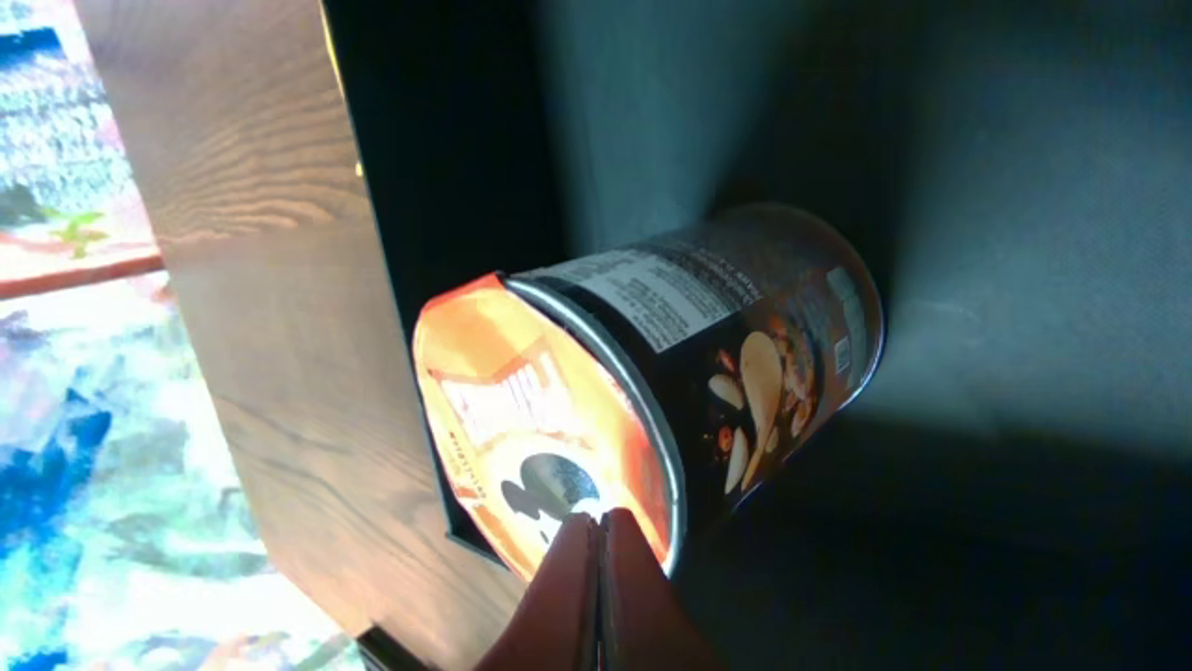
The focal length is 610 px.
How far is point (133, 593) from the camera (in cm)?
95.5
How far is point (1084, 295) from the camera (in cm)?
13.2
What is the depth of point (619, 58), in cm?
19.7
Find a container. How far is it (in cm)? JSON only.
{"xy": [639, 369], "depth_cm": 10.1}
